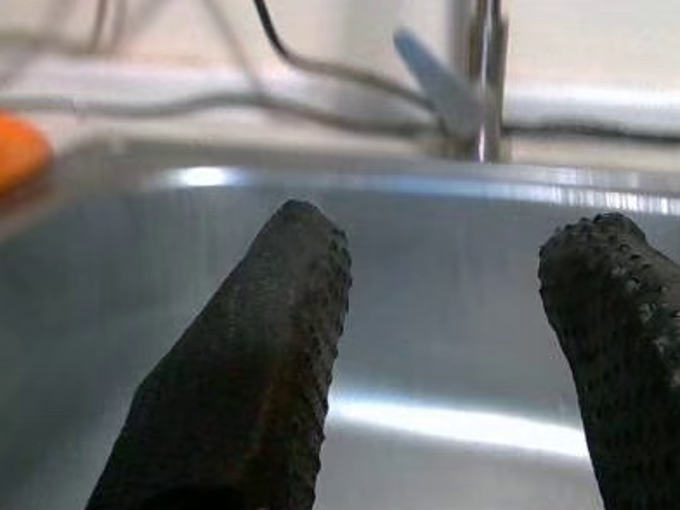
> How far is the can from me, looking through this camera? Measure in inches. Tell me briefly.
This image doesn't seem to have a can in it.
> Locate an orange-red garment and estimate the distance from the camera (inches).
I'd need a view that shows the orange-red garment, and this one doesn't.
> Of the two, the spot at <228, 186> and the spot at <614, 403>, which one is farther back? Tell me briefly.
I'd go with the spot at <228, 186>.
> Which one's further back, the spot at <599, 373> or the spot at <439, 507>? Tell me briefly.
The spot at <439, 507> is more distant.
